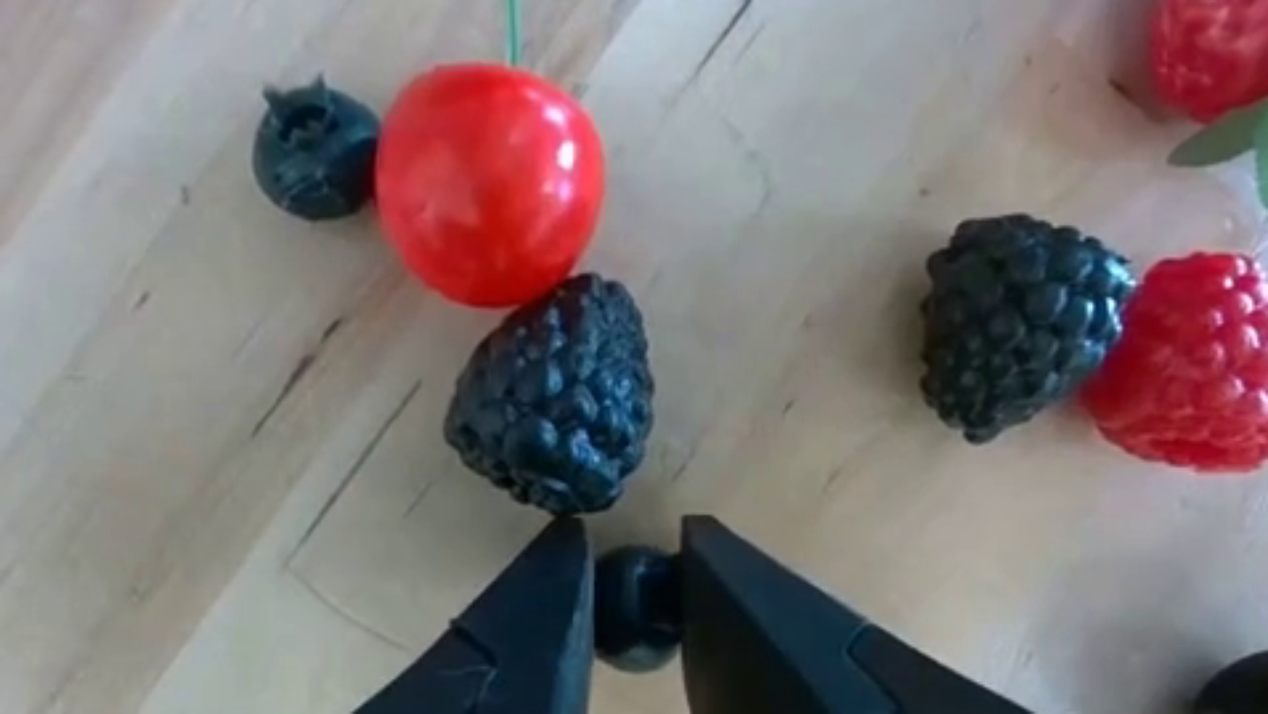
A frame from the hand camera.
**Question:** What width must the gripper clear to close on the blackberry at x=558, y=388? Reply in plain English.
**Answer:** 21 mm or so.

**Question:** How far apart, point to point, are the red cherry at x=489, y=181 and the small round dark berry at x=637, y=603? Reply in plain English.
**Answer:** I'd say 53 mm.

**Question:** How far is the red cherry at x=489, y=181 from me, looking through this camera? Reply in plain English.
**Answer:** Depth: 89 mm.

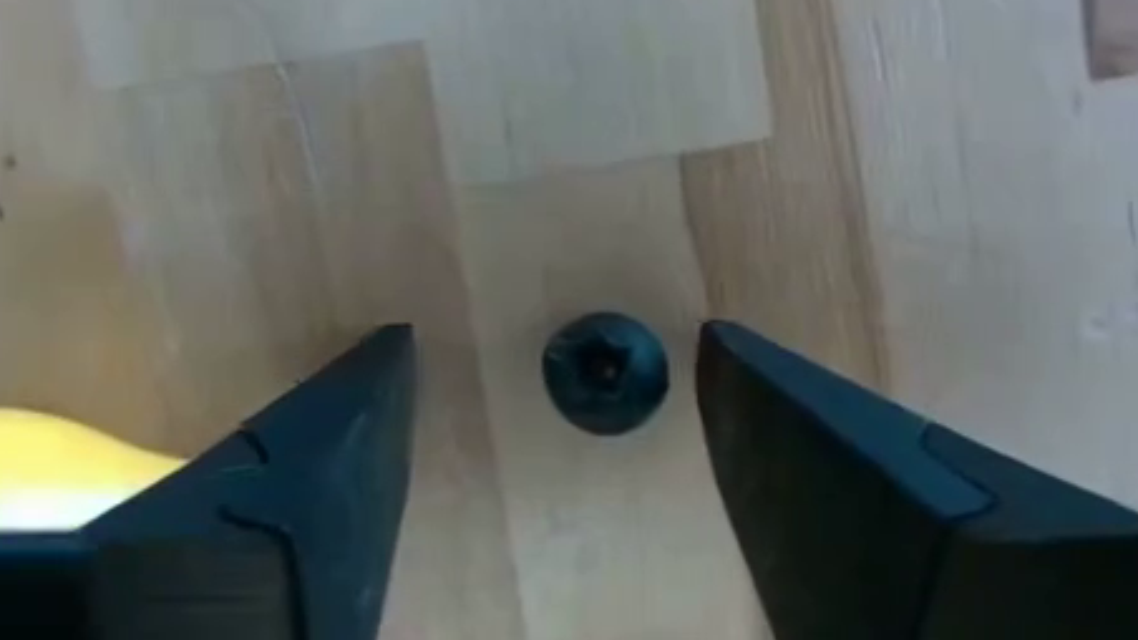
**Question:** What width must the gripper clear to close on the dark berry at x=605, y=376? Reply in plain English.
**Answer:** 17 mm or so.

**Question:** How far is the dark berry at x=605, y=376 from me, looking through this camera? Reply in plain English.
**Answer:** Depth: 107 mm.

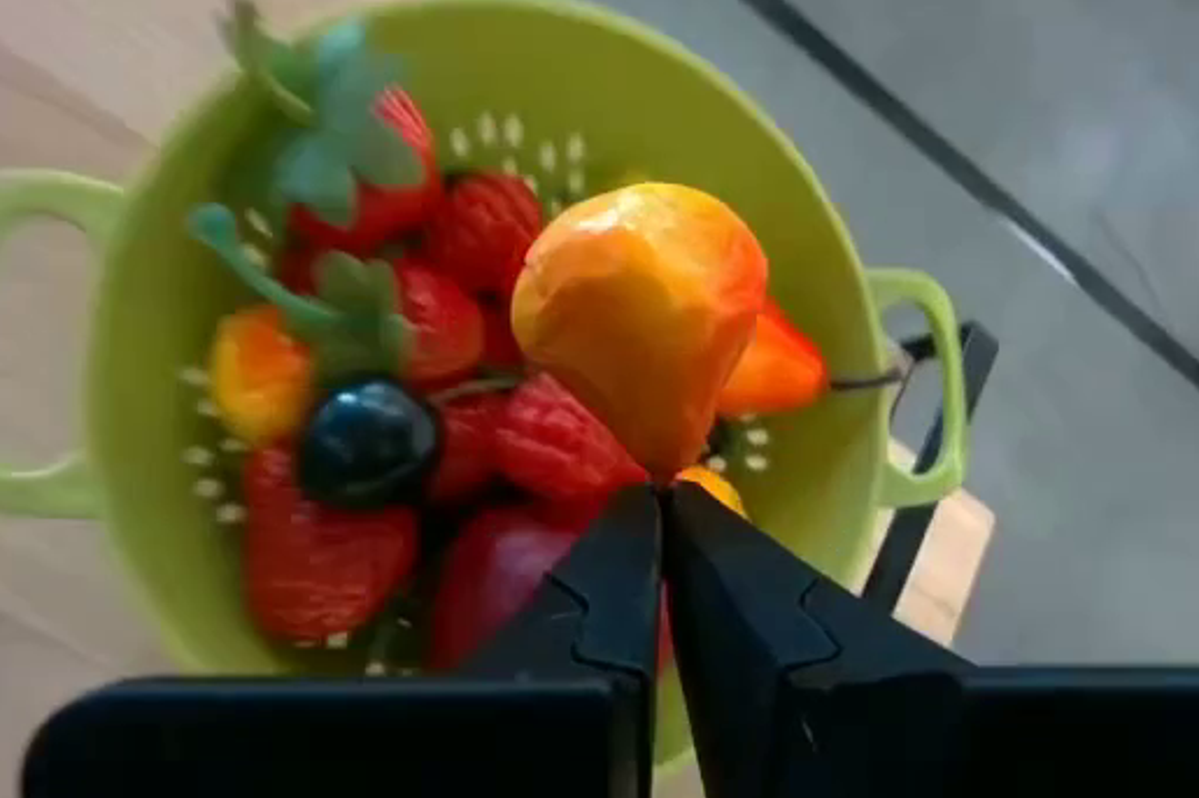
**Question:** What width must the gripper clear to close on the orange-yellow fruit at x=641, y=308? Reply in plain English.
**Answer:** 29 mm or so.

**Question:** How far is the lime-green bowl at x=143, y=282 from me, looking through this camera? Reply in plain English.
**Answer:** Depth: 124 mm.

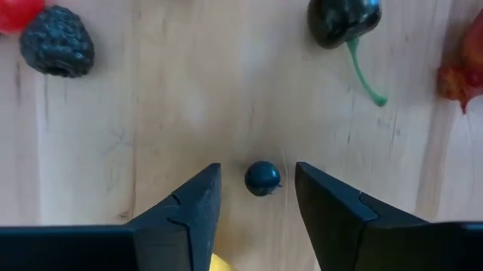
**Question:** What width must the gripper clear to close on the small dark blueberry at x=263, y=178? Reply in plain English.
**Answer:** 16 mm or so.

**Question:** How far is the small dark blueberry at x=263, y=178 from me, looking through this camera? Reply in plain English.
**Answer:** Depth: 107 mm.

